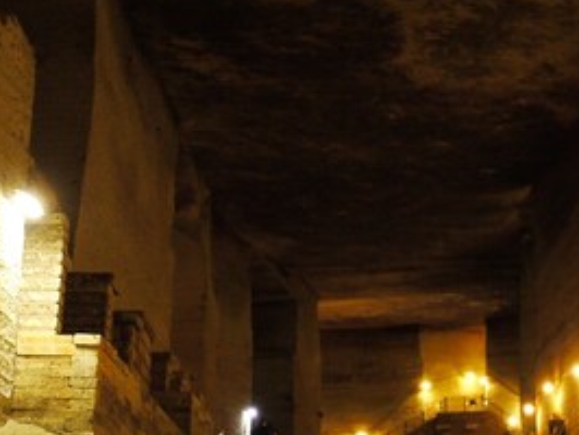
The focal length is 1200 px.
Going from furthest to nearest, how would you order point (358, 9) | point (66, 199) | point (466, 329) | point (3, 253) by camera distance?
1. point (466, 329)
2. point (358, 9)
3. point (66, 199)
4. point (3, 253)

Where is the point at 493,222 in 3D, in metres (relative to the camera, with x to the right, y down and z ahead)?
(4.65, 0.12, 27.23)

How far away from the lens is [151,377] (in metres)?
15.6

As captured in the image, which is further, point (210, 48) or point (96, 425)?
point (210, 48)

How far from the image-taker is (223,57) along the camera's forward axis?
18982 millimetres

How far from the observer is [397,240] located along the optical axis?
28254mm

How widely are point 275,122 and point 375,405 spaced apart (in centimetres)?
1780

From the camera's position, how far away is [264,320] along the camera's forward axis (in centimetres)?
3076

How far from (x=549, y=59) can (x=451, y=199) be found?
6.92 m

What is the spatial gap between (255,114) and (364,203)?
208 inches

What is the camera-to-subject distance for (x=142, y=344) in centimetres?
1415

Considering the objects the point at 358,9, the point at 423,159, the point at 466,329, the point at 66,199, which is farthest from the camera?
the point at 466,329

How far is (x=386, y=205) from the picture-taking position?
84.6 feet

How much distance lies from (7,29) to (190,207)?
12770 mm

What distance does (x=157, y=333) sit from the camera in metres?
18.1

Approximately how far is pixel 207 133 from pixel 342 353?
56.7 ft

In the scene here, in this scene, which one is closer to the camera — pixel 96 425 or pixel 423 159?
pixel 96 425

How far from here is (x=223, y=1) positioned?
56.6 feet

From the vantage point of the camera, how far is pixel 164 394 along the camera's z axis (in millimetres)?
16181

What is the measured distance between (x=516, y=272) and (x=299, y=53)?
14.3 metres

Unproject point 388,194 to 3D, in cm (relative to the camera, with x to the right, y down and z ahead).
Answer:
(208, -48, 2508)

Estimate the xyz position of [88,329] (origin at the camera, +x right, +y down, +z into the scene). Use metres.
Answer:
(-2.01, 1.12, 12.10)
